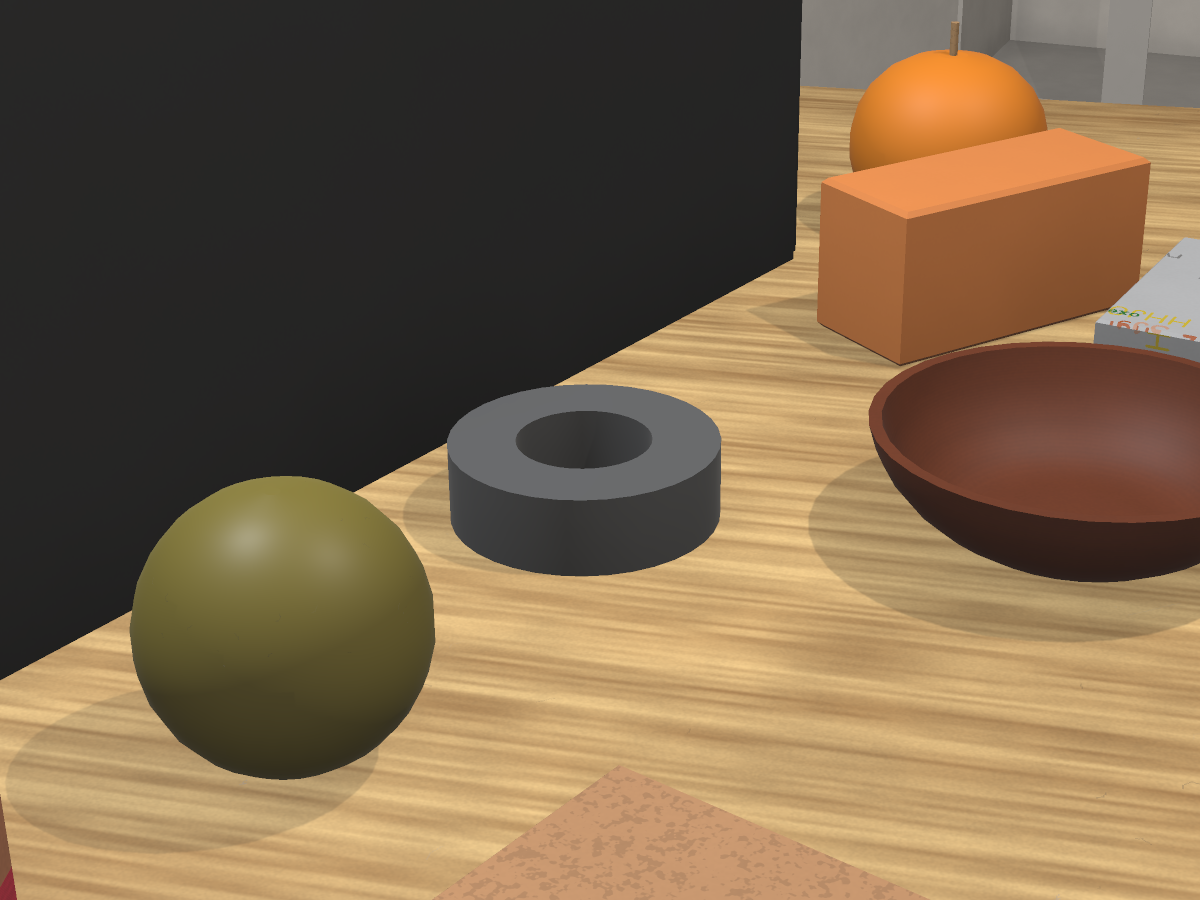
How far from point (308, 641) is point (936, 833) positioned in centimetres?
11.9

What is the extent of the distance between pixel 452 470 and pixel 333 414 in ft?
0.115

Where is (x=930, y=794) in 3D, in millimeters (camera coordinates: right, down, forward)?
(62, 64, 399)

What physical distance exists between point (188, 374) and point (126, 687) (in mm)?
70

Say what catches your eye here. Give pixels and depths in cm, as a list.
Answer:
- block [979,243]: 58.0 cm
- bowl [1051,456]: 51.6 cm

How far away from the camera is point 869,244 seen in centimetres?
58.0

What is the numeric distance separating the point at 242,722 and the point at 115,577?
0.094 m

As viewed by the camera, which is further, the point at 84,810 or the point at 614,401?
the point at 614,401

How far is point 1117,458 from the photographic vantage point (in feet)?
1.685

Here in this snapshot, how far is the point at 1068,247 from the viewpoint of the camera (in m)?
0.599

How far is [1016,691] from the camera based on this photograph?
431mm

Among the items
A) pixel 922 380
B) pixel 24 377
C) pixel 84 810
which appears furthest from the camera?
pixel 922 380

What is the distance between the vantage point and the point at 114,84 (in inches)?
16.76

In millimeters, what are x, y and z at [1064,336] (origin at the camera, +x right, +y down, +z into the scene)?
(131, -32, 601)

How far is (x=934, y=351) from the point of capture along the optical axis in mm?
586

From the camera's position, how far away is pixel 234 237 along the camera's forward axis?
18.24 inches

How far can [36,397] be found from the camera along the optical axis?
430 mm

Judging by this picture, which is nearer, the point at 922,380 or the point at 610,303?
the point at 922,380
